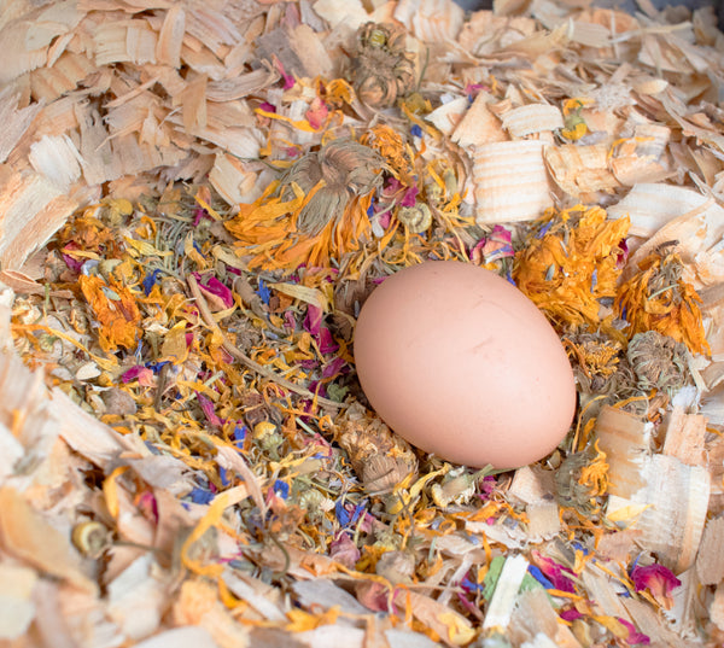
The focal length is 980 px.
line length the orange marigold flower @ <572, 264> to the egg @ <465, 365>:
4.6cm
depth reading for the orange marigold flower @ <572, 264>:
24.1cm
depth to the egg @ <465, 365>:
21.4cm
